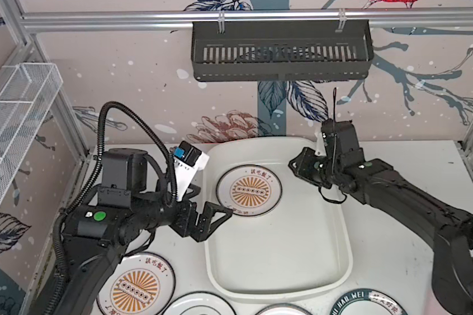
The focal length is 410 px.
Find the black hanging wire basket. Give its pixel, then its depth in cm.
(221, 50), 95.6 cm
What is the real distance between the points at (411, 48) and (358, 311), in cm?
65.9
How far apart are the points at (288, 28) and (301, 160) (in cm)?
32.1
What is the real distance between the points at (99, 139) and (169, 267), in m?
0.470
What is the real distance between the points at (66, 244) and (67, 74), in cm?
72.8
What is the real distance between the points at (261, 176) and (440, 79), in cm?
55.5
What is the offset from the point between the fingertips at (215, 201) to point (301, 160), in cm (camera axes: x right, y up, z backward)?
17.2, 8.2, -10.8
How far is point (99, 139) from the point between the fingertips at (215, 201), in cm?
25.0
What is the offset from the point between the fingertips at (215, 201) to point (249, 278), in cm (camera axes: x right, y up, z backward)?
6.1, -18.8, -18.5
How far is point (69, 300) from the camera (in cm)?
46.0
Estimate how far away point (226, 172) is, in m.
1.141
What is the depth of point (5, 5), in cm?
89.9
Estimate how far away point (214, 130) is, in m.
1.236
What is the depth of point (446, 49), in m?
1.035
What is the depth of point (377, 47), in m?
1.031
